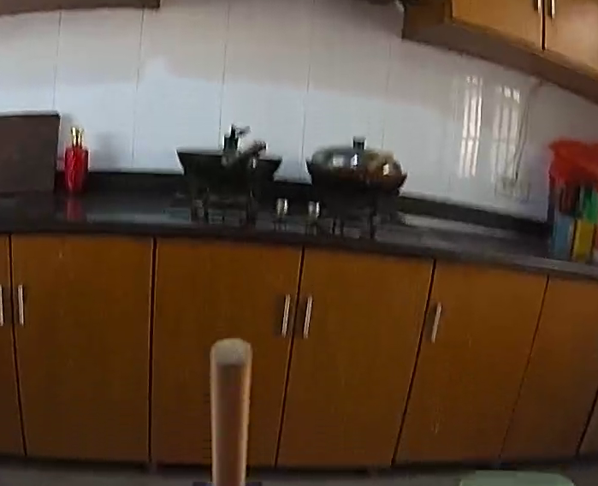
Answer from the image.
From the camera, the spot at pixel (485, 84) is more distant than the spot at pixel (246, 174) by 0.5 m.
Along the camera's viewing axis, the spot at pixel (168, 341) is 1.4 m out.
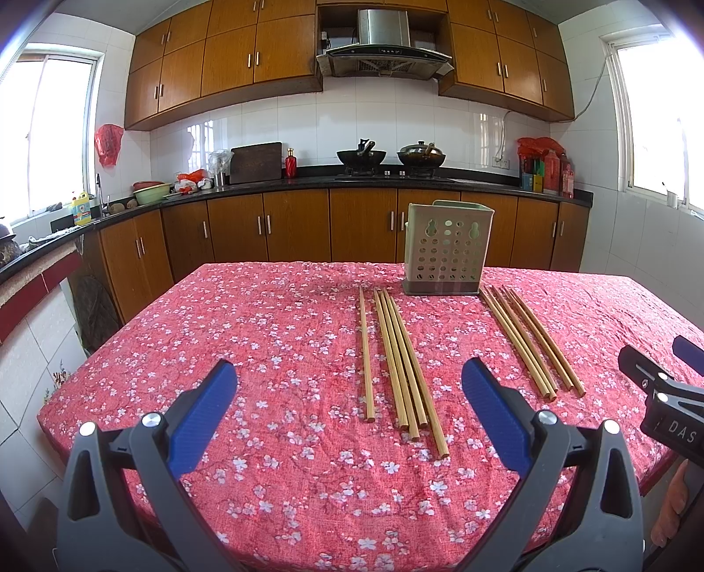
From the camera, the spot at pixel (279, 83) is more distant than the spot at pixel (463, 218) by 1.0 m.
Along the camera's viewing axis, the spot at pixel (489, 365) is 0.3 m out.
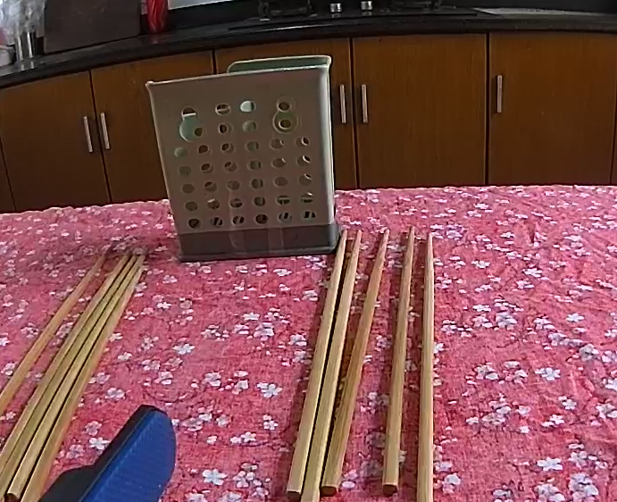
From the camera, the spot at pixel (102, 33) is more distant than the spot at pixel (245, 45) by 0.5 m.
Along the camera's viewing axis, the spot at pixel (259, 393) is 0.3 m out.
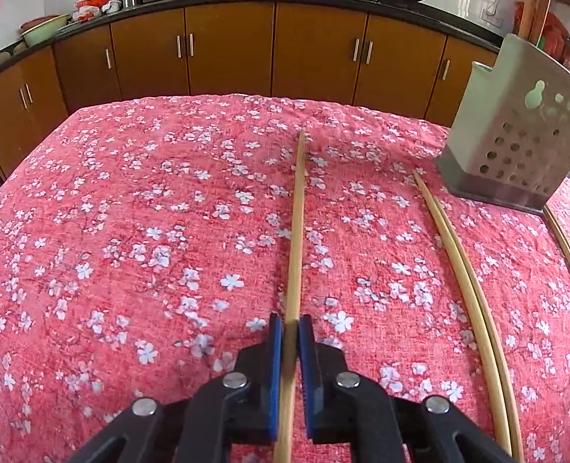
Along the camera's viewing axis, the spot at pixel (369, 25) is 1.0 m out.
